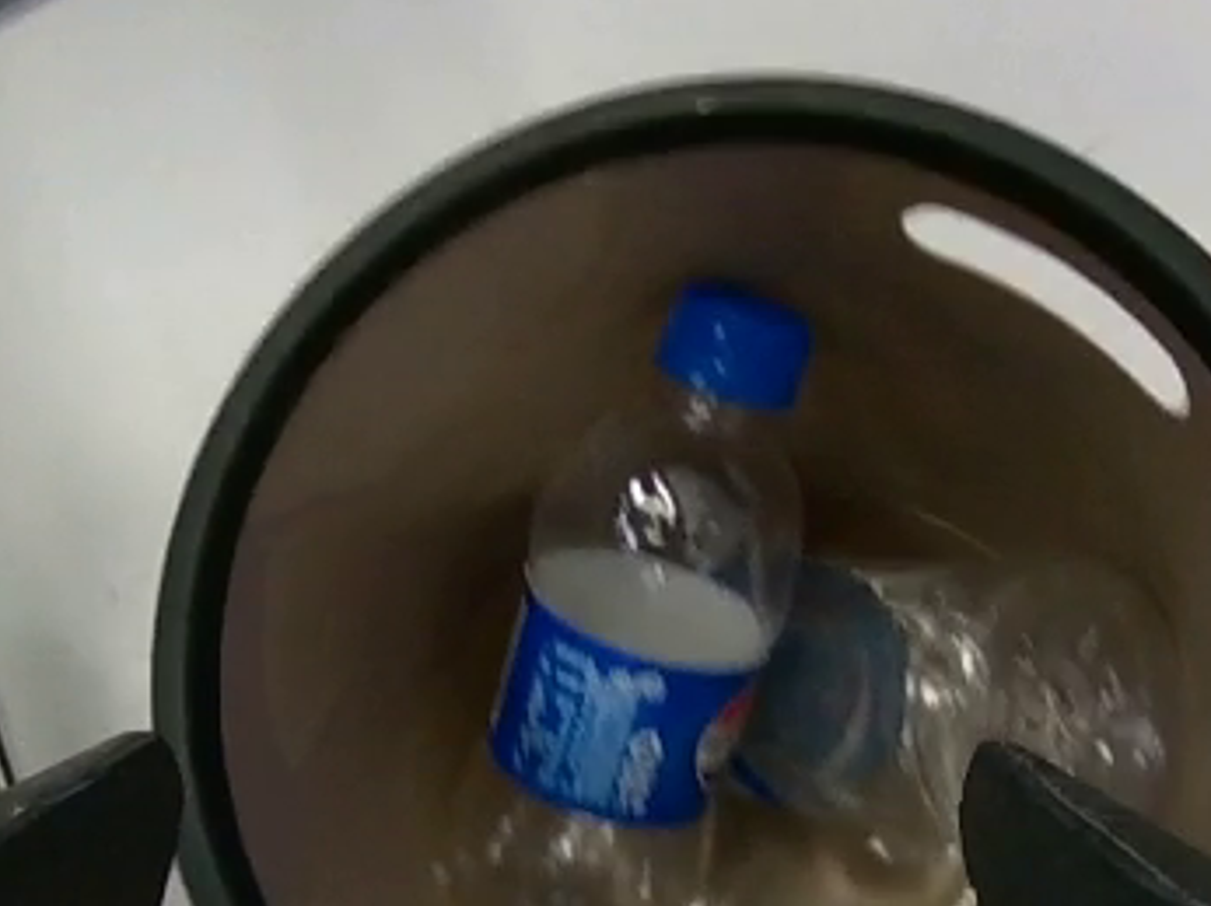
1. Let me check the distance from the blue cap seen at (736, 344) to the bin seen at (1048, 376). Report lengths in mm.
That's roughly 62 mm.
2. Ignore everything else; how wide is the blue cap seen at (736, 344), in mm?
Something like 30 mm.
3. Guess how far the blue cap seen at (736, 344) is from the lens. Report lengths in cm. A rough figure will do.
Looks like 28 cm.
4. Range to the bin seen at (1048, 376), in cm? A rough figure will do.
That's 27 cm.
